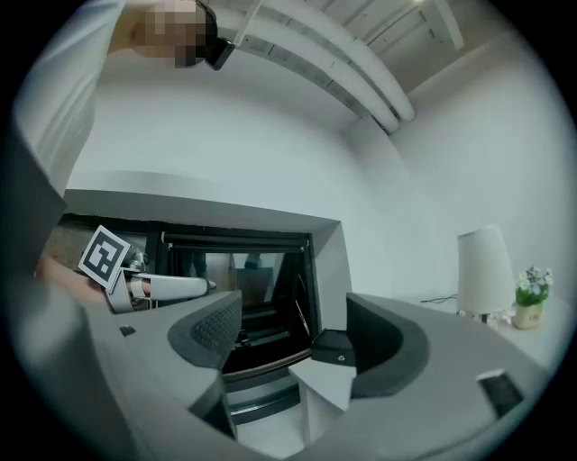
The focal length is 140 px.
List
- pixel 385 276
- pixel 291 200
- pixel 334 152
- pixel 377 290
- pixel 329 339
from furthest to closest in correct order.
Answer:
pixel 334 152
pixel 385 276
pixel 377 290
pixel 291 200
pixel 329 339

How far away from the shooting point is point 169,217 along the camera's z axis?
0.488 meters

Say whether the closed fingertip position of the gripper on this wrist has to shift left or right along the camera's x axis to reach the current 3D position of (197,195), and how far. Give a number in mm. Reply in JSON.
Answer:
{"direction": "left", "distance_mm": 305}

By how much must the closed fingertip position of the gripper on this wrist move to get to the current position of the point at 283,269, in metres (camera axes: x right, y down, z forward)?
(-0.053, 0.304, 1.039)

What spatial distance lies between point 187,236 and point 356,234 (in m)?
0.946

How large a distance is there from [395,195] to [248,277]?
1.704m

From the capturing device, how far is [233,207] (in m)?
0.489

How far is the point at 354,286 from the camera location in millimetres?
658

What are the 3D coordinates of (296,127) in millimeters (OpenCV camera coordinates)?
(42, -746, 863)

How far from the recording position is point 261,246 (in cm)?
78.6

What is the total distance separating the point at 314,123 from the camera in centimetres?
105.0

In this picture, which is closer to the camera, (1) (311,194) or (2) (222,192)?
(2) (222,192)

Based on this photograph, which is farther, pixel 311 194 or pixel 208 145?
pixel 311 194

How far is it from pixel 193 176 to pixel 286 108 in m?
1.012

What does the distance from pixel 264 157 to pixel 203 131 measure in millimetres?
318

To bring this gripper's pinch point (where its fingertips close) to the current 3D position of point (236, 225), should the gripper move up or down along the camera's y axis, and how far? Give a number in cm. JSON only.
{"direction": "up", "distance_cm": 6.9}

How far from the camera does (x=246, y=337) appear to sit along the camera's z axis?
0.883 metres

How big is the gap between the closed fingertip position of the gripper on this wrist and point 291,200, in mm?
534

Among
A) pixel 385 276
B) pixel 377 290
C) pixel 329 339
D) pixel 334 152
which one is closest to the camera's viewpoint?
pixel 329 339

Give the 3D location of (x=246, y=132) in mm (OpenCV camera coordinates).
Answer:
(-229, -501, 605)

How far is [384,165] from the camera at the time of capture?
1019mm

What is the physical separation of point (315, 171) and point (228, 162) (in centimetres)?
50.3

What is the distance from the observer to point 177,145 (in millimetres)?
398

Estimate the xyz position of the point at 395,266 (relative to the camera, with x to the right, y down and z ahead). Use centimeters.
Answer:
(84.8, 30.4, 91.9)

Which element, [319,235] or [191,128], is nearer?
[191,128]

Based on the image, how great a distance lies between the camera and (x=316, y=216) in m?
0.663

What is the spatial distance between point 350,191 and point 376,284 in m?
0.681
